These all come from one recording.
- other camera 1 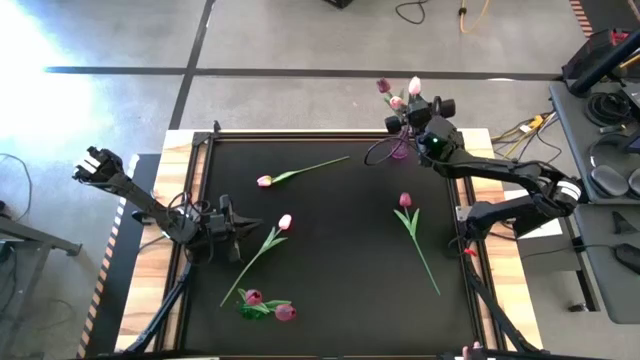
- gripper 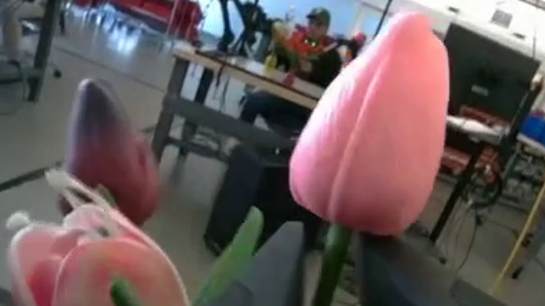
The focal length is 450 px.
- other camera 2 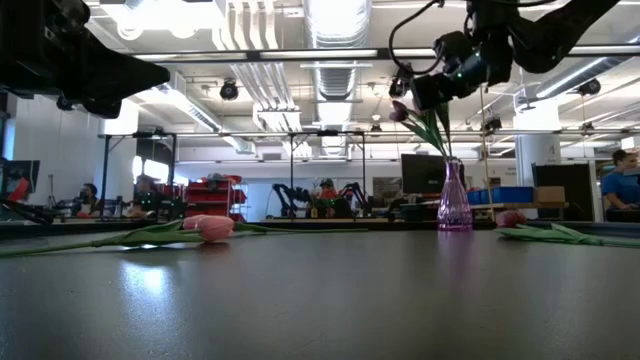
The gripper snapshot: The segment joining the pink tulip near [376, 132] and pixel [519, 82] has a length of 121 inches.
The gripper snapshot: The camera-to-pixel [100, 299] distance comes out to 4 inches.
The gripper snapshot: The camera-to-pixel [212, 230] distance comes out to 88 inches.
